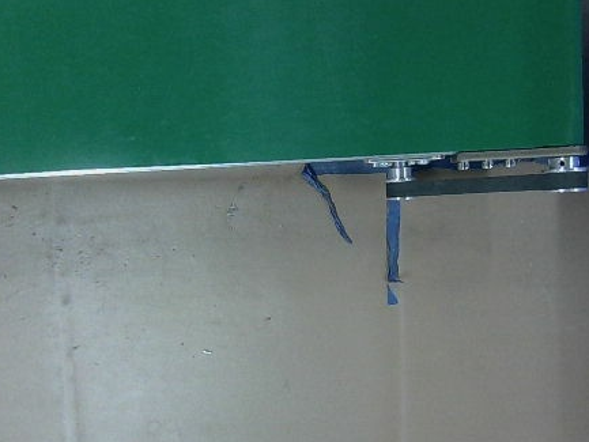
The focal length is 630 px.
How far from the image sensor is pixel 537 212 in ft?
1.47

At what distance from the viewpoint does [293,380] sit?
47.0 cm

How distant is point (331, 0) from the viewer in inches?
15.14

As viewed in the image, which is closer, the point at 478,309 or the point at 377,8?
the point at 377,8

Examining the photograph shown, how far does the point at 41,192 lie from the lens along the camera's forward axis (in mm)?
478

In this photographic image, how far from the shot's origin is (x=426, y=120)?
381mm

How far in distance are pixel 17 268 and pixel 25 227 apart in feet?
0.10

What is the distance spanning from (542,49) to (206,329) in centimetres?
29.8

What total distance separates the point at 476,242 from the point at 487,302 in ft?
0.15

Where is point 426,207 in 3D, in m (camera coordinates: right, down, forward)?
(0.095, -0.010, 0.454)

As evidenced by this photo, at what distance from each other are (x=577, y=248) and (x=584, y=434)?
141 millimetres

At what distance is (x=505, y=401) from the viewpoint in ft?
1.50

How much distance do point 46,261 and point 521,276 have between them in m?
0.35

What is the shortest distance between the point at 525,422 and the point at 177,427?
26.3 centimetres

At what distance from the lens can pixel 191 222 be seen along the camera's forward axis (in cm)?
47.0

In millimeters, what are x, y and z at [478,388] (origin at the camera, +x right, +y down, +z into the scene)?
(137, 125, 458)

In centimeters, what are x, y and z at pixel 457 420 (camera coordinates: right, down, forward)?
(12.2, 15.0, 46.1)

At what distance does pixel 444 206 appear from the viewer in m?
0.45

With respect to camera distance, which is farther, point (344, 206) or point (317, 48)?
point (344, 206)

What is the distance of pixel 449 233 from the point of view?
0.45 metres
